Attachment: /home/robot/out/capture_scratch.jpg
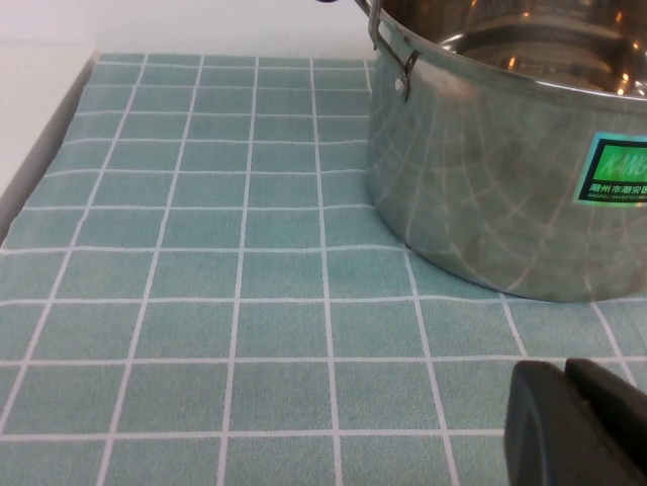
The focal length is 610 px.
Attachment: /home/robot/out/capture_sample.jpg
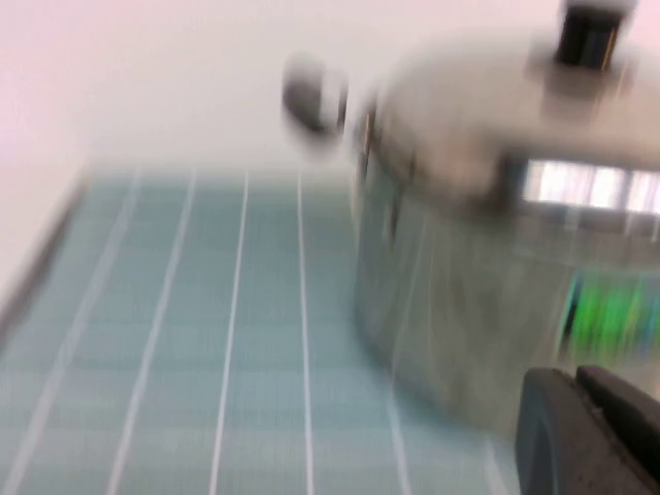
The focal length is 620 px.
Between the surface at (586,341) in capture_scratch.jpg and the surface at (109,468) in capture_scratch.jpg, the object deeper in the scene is the surface at (586,341) in capture_scratch.jpg.
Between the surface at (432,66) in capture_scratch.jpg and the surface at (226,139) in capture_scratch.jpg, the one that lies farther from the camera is the surface at (226,139) in capture_scratch.jpg.
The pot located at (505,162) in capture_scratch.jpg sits 298mm from the camera.
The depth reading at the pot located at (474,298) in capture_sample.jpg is 323mm.
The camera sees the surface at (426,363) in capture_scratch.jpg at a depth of 313mm.
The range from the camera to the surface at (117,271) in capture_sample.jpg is 469mm.
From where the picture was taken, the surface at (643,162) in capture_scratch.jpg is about 277mm away.
